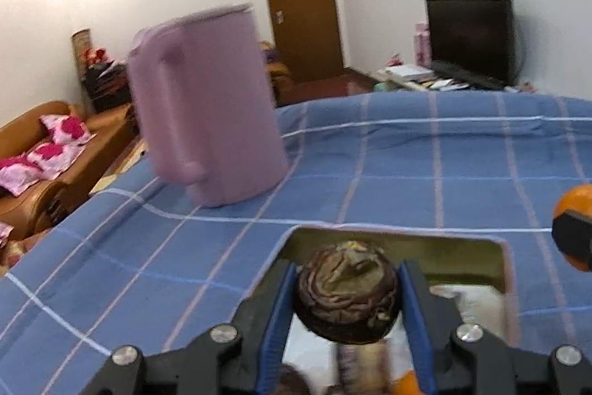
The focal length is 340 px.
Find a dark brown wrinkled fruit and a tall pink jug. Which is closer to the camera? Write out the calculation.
Dark brown wrinkled fruit: pixel (348, 293), depth ≈ 10.4 cm
Tall pink jug: pixel (205, 105), depth ≈ 31.5 cm
Comparison: 10.4 < 31.5
Answer: dark brown wrinkled fruit
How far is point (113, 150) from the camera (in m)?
2.284
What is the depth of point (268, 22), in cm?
382.4
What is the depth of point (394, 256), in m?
0.233
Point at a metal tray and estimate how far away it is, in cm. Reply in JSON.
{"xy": [506, 266], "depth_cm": 17.8}
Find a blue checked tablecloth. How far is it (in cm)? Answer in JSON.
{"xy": [440, 161], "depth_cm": 38.3}
